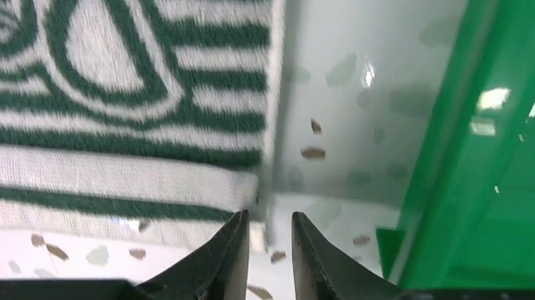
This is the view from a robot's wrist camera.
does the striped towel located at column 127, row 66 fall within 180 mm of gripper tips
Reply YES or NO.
YES
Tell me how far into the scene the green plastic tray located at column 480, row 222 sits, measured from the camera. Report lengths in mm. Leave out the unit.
162
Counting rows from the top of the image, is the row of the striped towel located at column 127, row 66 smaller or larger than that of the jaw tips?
smaller
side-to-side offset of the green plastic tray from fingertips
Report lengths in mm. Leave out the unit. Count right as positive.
94
